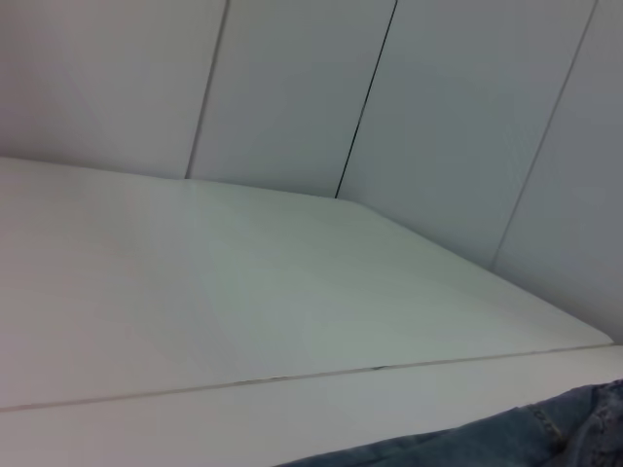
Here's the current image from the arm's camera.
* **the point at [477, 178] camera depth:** 1.049 m
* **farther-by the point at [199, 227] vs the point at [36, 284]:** 0.275 m
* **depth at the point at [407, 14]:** 1.189 m
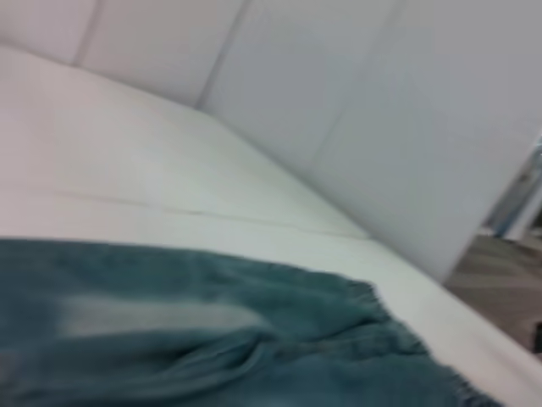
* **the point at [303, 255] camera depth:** 0.721 m
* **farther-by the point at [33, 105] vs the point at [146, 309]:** 0.335 m
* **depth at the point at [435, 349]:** 0.644 m
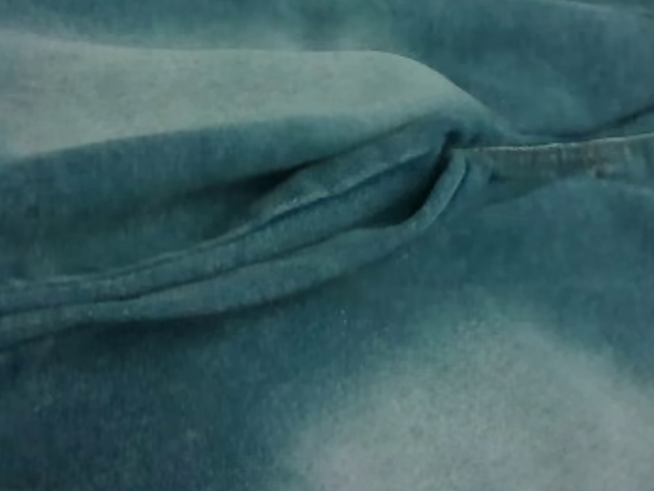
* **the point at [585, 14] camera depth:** 0.448 m
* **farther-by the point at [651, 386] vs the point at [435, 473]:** 0.066 m
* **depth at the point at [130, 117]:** 0.323 m
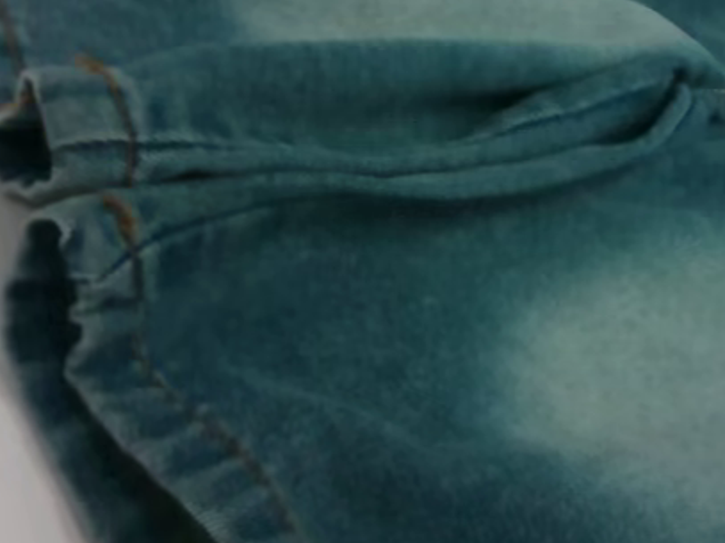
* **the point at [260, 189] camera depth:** 0.238 m
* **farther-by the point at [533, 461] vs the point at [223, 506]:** 0.037 m
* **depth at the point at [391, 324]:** 0.258 m
